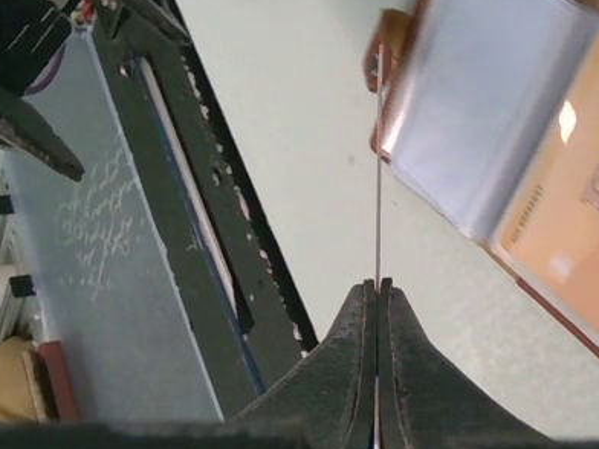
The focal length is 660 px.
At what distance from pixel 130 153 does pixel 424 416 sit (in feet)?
1.67

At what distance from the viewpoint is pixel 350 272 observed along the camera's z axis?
0.34 meters

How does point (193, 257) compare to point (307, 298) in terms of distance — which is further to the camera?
point (193, 257)

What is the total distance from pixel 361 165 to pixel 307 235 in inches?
2.45

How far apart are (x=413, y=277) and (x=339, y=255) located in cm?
5.5

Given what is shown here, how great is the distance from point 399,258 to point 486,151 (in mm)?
80

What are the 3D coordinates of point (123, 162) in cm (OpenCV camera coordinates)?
(-14.4, -5.2, 57.1)

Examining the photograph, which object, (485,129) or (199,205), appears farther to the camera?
(199,205)

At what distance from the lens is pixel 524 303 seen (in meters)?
0.25

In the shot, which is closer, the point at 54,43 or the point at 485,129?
the point at 485,129

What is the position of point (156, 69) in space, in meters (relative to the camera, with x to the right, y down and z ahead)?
(-0.105, -0.116, 0.511)

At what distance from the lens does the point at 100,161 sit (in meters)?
0.62

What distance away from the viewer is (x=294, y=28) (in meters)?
0.36

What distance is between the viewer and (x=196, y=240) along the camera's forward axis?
1.531ft

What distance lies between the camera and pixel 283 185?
1.251 ft

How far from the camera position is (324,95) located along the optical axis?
0.34m

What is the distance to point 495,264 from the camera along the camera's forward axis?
259 millimetres

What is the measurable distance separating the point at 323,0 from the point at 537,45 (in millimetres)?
143

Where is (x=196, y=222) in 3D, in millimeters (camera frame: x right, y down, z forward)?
(-70, -2, 471)

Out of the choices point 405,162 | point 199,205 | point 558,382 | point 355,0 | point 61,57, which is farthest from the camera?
point 61,57

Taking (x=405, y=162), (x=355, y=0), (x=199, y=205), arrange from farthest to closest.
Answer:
(x=199, y=205) > (x=355, y=0) > (x=405, y=162)

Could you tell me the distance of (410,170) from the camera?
10.99 inches

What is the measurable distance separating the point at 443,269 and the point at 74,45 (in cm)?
49.0
